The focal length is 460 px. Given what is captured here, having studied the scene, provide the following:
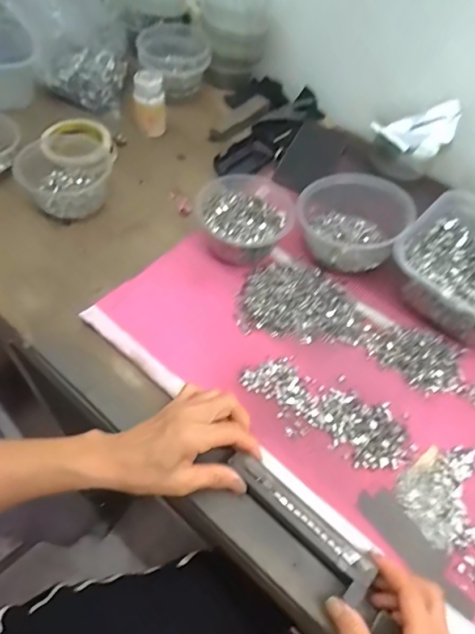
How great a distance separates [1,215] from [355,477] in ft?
1.712

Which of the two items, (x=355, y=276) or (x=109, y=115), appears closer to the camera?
(x=355, y=276)

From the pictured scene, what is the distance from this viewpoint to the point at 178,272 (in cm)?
52.5

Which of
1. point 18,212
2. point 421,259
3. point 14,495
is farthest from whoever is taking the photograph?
point 18,212

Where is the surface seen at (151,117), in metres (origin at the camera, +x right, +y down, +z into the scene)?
(-0.126, -0.292, 0.665)

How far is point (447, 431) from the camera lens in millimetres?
461

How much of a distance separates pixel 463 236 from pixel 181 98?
1.549 ft

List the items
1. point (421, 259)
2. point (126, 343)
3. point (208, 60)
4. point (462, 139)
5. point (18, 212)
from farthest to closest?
point (208, 60), point (462, 139), point (18, 212), point (421, 259), point (126, 343)

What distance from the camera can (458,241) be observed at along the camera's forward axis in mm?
560

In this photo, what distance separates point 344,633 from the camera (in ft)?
1.118

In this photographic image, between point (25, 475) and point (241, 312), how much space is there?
26.6cm

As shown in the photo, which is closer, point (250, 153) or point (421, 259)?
point (421, 259)

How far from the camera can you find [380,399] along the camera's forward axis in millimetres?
474

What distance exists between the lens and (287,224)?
53.1 cm

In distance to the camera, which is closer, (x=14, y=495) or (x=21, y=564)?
(x=14, y=495)

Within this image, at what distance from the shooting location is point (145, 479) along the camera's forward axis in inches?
14.96

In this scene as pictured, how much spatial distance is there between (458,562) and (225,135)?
62.0cm

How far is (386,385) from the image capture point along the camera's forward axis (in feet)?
1.589

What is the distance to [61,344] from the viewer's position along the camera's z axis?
1.647 ft

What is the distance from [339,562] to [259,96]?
26.44 inches

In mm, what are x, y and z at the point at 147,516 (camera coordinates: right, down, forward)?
(-205, 454, 1036)

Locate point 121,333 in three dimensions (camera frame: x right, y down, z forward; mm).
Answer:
(-122, 18, 477)

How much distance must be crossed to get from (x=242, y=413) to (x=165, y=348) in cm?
11.3
